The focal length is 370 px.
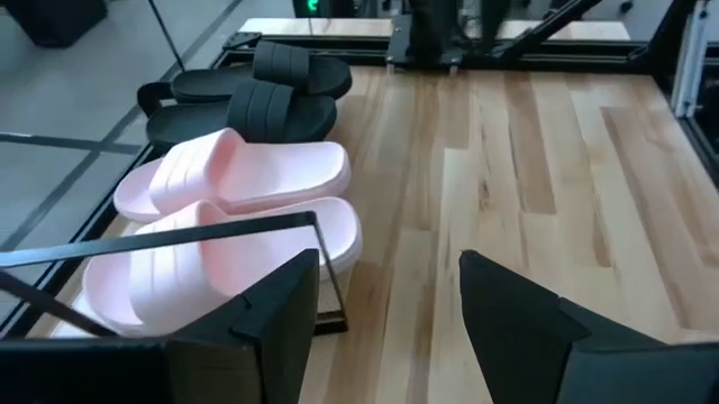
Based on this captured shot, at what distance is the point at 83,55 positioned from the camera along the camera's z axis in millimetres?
2845

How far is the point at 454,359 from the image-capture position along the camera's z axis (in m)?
0.330

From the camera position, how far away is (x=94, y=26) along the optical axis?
3.166m

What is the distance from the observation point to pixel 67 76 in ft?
8.685

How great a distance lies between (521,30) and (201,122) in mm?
551

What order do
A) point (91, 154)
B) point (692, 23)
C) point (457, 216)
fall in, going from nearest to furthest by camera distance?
point (457, 216), point (692, 23), point (91, 154)

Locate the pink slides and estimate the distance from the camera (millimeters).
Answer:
(243, 184), 381 millimeters

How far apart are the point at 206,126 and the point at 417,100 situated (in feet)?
1.047

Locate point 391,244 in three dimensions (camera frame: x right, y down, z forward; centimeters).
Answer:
(3.3, 4.4, 41.2)

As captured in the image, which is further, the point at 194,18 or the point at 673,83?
the point at 194,18

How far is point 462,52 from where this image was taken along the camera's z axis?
2.017 feet

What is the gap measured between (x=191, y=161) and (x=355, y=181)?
0.199m

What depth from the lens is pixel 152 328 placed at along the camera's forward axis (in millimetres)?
294

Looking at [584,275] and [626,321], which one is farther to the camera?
[584,275]

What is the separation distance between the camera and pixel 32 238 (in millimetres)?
1703

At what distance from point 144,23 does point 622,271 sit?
152.90 inches

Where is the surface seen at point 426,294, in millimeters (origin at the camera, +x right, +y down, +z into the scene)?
(66, 91, 371)

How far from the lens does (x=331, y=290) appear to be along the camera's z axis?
32.4 cm
